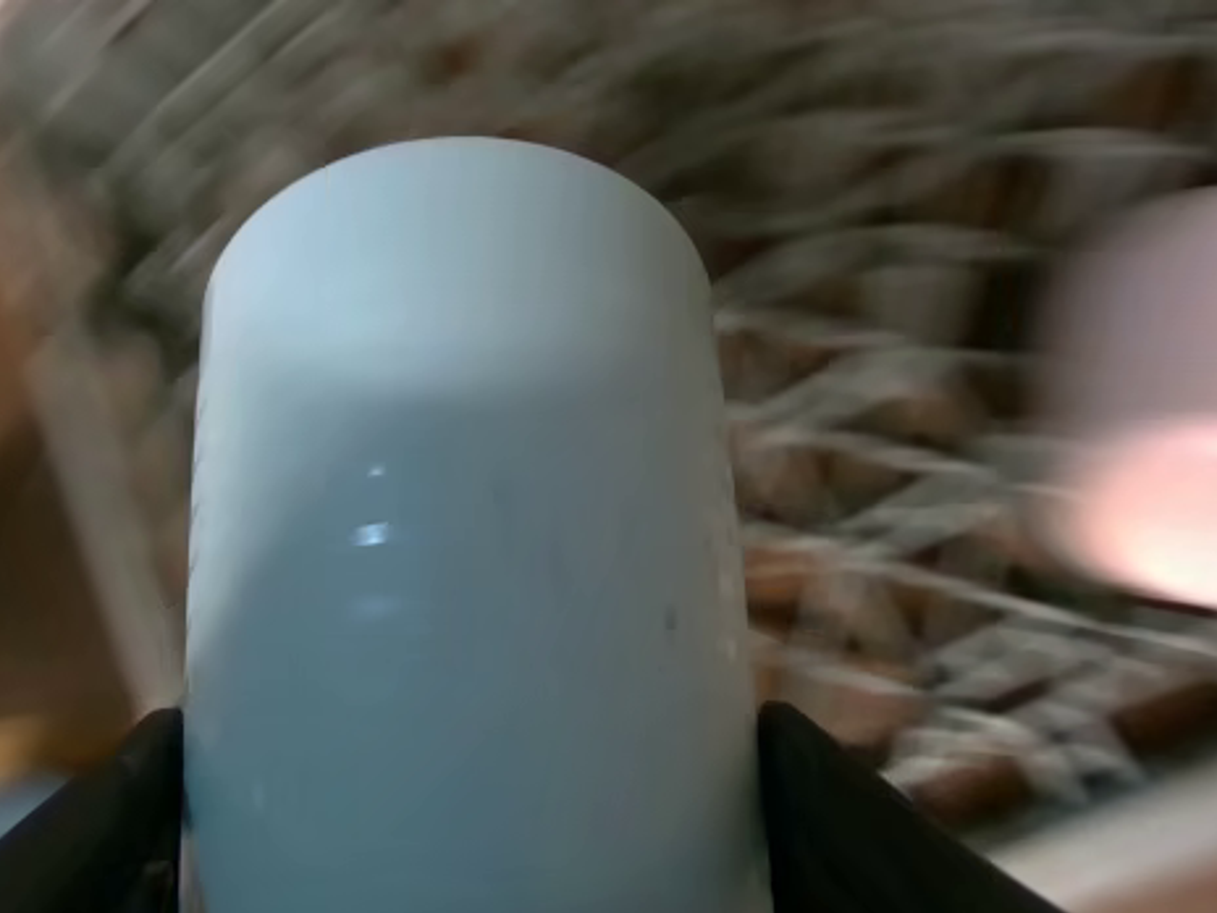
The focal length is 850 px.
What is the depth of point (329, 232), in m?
0.089
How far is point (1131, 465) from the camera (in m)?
0.187
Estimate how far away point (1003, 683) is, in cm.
26.1
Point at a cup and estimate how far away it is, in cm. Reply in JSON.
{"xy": [470, 499], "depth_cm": 7.6}
